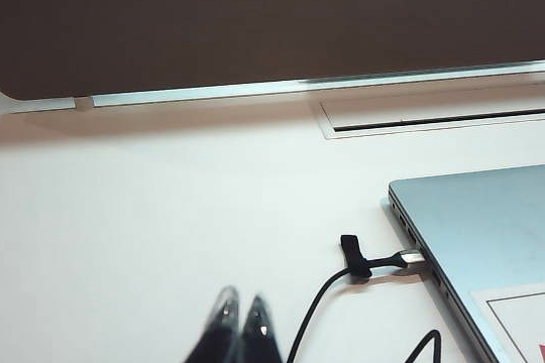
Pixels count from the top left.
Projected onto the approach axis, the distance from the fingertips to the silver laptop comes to 198 mm.
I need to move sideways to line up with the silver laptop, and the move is 166 mm to the right.
